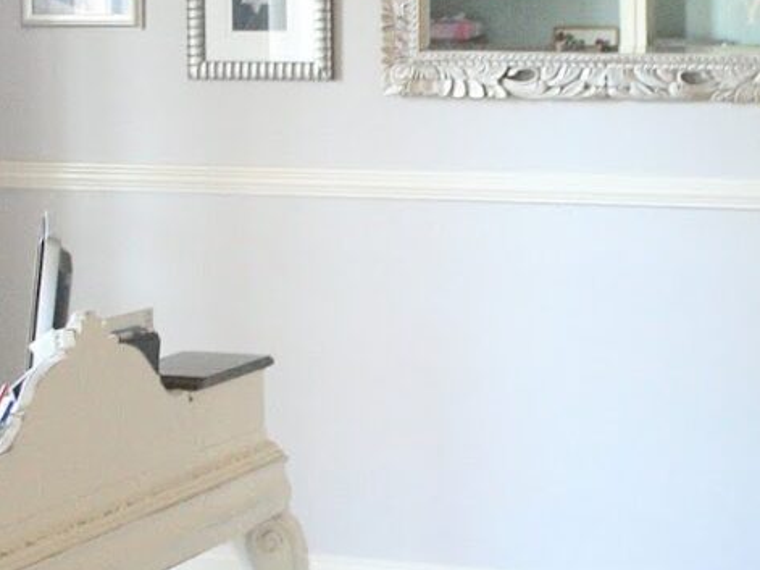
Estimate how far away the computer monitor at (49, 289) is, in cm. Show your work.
Endpoints: (46, 215), (34, 361)
Actual size ~ 22.9 cm
Size in the image = sqrt((46 - 34)**2 + (361 - 215)**2) = 146 px
Focal length ~ 2240 px
Distance from the camera = focal length * actual size / size in the image = 2240 * 22.9 / 146 = 351.3 cm
